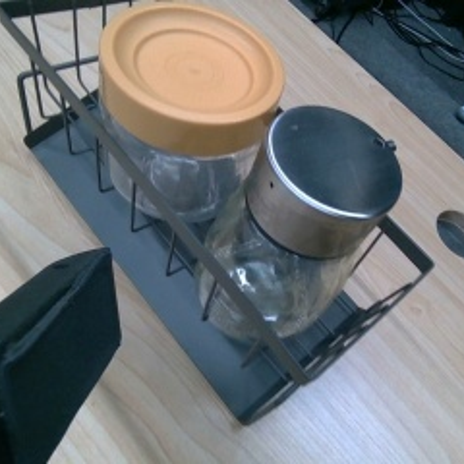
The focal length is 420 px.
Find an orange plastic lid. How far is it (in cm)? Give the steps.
Location: (192, 68)
Opposite edges: (101, 80), (283, 80)
Apparent size = 283 - 101 = 182 px
Actual size: about 7.5 cm
Depth = focal length * actual size / apparent size = 420 * 7.5 / 182 = 17.3 cm
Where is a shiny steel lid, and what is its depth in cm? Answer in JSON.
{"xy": [325, 180], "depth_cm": 13.7}
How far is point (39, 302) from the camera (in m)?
0.07
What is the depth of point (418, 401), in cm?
27.3
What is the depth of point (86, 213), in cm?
26.9
